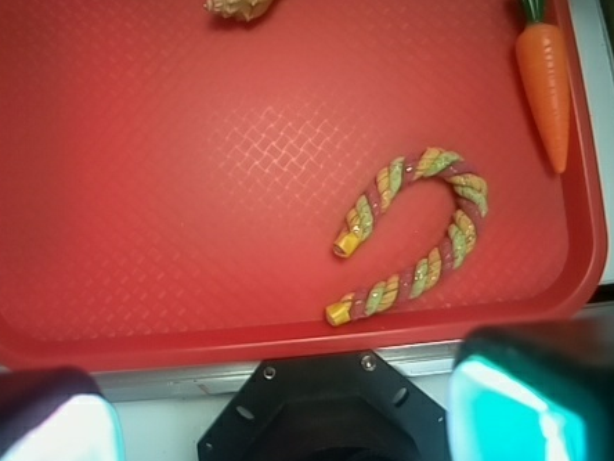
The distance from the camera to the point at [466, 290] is 29 cm.
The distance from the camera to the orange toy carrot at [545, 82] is 29 cm.
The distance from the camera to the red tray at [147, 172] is 29 cm.
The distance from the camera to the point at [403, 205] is 29 cm.
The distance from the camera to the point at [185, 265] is 28 cm.
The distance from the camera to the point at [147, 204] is 29 cm.
